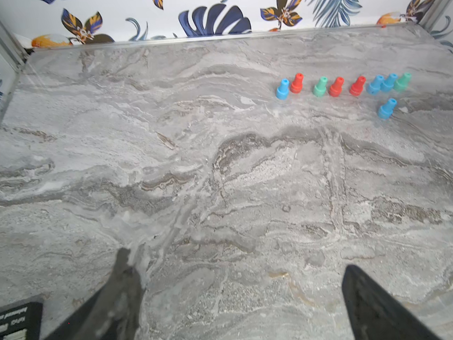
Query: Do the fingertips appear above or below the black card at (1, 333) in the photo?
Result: Above.
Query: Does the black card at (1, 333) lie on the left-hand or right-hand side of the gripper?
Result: Left.
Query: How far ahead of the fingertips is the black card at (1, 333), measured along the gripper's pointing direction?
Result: 78 millimeters.
